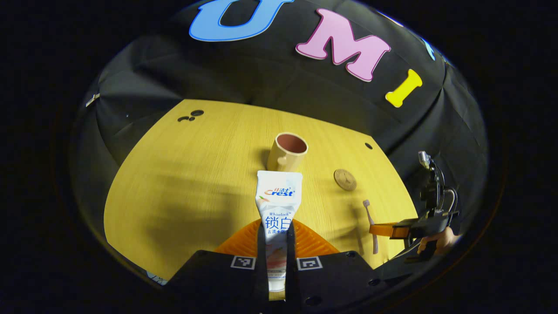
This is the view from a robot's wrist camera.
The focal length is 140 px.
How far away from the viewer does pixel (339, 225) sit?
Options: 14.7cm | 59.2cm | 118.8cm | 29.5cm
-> 29.5cm
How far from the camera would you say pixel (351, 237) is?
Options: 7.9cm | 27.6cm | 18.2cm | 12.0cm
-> 27.6cm
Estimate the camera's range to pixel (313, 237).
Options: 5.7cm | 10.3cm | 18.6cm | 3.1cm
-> 10.3cm
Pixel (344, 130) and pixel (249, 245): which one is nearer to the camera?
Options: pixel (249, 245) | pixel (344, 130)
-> pixel (249, 245)
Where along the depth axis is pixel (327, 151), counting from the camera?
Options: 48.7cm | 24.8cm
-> 48.7cm
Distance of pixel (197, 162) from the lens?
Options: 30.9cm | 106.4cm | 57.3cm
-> 30.9cm
